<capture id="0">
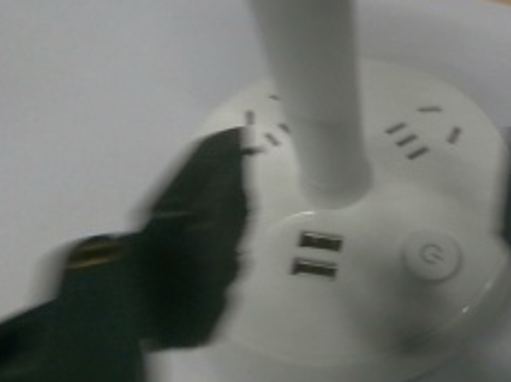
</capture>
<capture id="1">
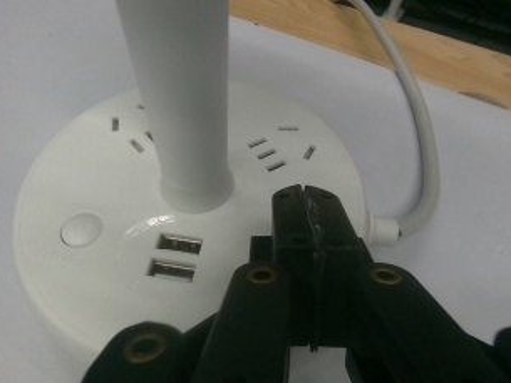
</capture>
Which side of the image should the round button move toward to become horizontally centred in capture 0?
Left.
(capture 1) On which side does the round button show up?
Left.
